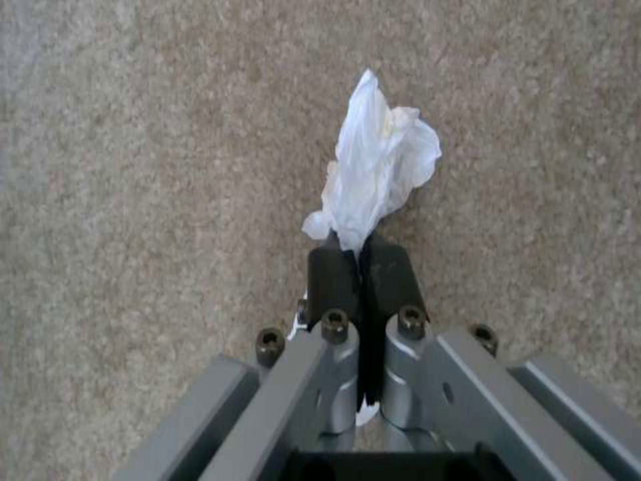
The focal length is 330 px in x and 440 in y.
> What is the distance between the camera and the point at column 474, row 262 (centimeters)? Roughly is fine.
12 centimeters
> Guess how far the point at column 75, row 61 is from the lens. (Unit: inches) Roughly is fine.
5 inches
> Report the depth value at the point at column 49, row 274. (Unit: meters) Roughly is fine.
0.14 meters
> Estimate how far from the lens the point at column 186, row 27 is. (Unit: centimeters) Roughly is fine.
13 centimeters
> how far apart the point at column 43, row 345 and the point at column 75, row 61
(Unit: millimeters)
93 millimeters
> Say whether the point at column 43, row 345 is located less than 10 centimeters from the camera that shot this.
no
